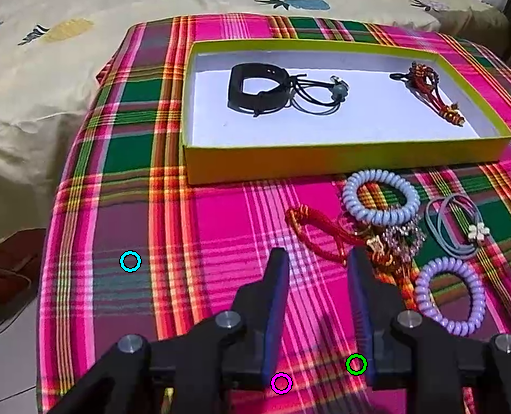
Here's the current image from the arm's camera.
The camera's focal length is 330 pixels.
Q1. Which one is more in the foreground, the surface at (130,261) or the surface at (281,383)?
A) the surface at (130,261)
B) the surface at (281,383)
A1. B

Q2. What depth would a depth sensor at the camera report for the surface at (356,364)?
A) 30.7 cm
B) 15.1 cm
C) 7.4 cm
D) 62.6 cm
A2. B

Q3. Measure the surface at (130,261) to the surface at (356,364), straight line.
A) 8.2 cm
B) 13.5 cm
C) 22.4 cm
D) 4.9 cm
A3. B

